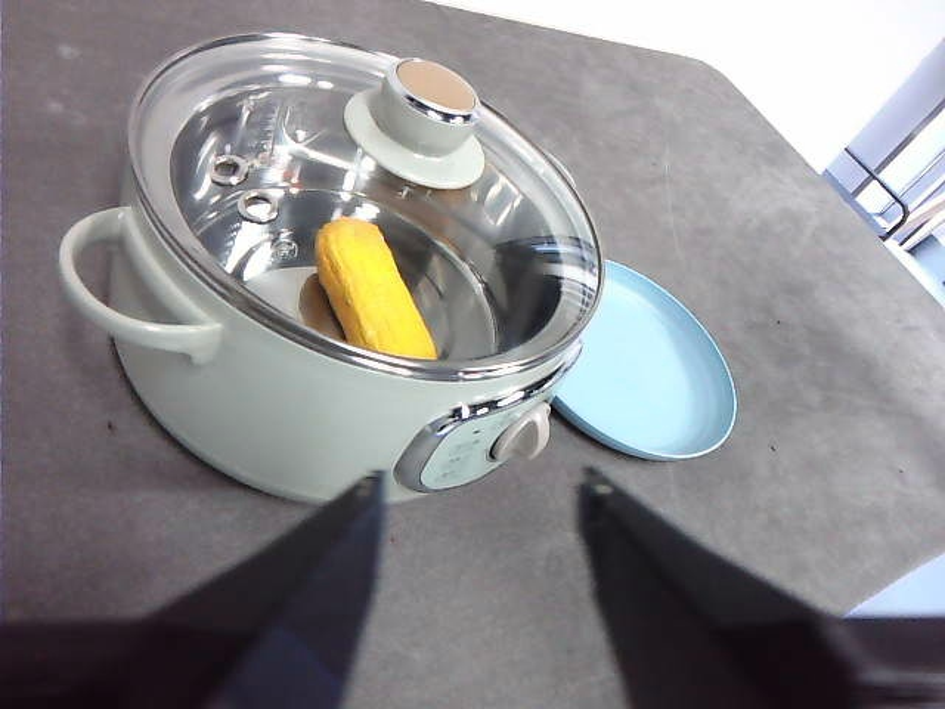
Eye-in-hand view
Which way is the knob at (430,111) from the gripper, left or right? left
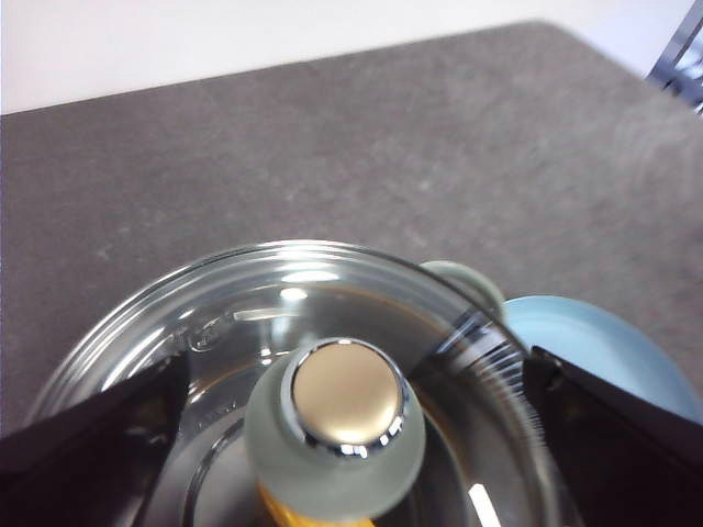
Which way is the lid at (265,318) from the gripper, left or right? left
